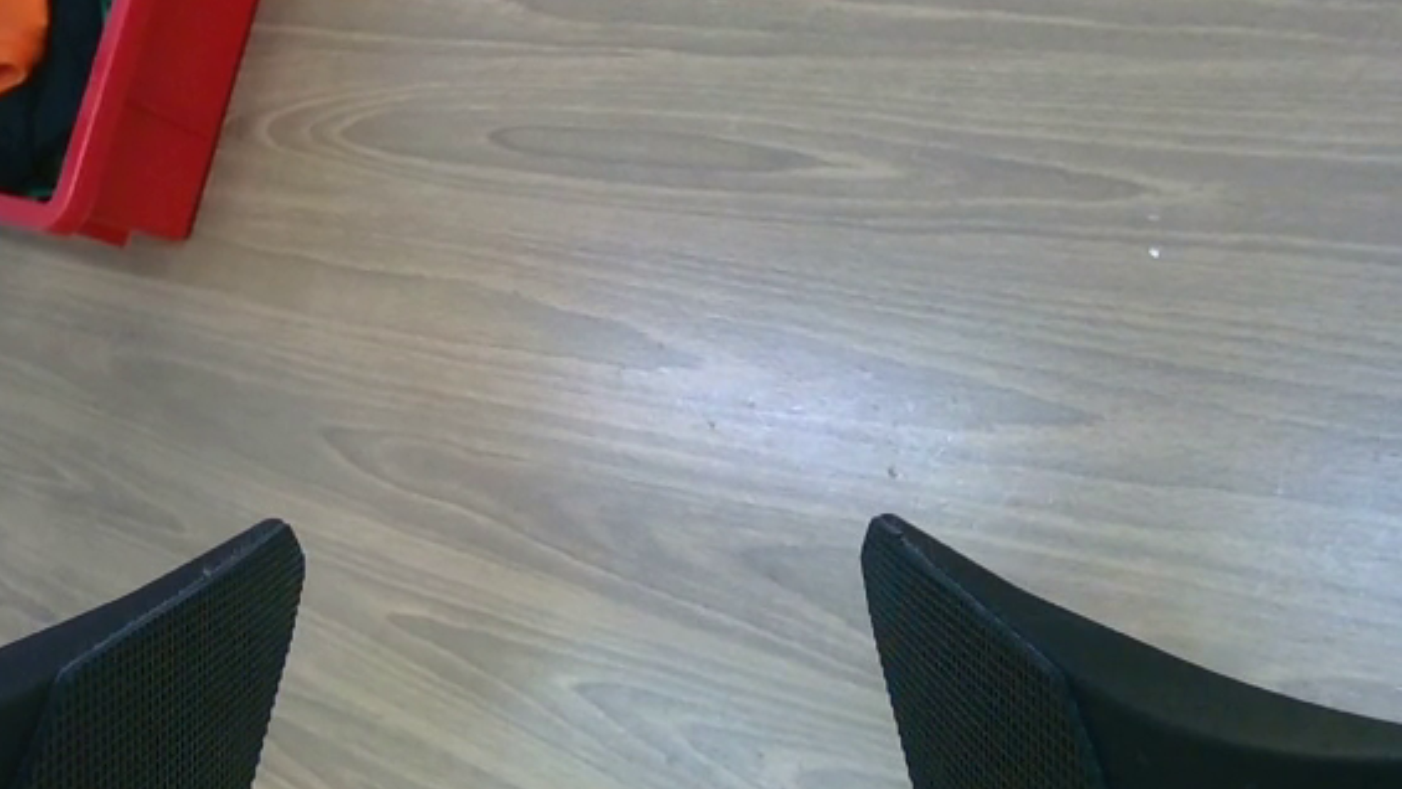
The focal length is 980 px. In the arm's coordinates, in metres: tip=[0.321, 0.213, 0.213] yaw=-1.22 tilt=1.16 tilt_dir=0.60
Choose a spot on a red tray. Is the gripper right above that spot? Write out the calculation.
Red tray: pixel (147, 130)
Going straight down, the gripper lands at: (899, 585)
Error right in the picture: about -0.345 m
Error up in the picture: about 0.238 m
Picture right, in the arm's axes = (cos(yaw), sin(yaw)) = (cos(-1.22), sin(-1.22)) = (0.344, -0.939)
Picture up, in the arm's axes = (-sin(yaw), cos(yaw)) = (0.939, 0.344)
Move = error right * picture right + error up * picture up = -0.345 * (0.344, -0.939) + 0.238 * (0.939, 0.344) = (0.105, 0.406) m
New position = tip + move = (0.321, 0.213) + (0.105, 0.406) = (0.426, 0.619) m
Distance to move = sqrt(0.105^2 + 0.406^2) = 0.419 m
Lined up (within 0.02 m)? 0.419 >= 0.02, so no
